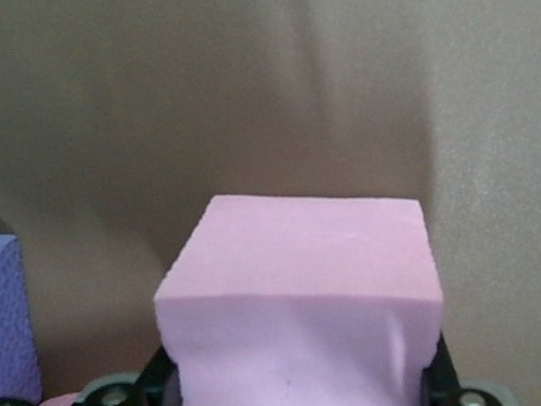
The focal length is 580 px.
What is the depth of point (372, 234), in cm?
15.0
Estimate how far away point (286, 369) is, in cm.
12.5
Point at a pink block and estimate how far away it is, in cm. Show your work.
Location: (299, 305)
Edges: (165, 347), (434, 347)
Size in the image = 434 - 165 = 269 px
Physical size ≈ 5.8 cm
Depth = focal length × physical size / size in the image = 580 × 5.8 / 269 = 12.5 cm
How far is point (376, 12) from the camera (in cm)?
16.3
